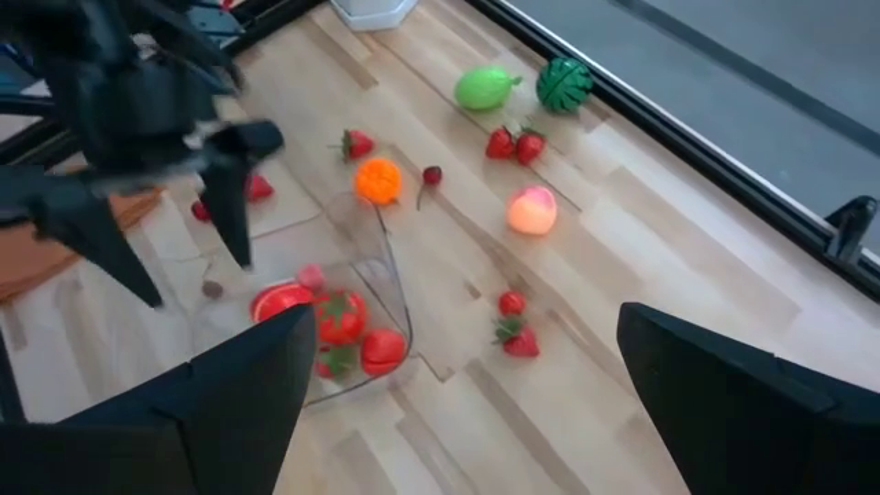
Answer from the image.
Is the x-value of the red strawberry located at x=530, y=143 larger than that of the tomato located at x=340, y=307 in the image?
A. yes
B. no

A

Sweeping across the image from its right edge, which of the red strawberry located at x=530, y=143 or the tomato located at x=340, y=307 would the gripper draw level with first?
A. the tomato
B. the red strawberry

B

Trimming the picture strip by strip from its bottom, does the red strawberry located at x=530, y=143 survive longer than the tomato located at x=340, y=307?
A. yes
B. no

A

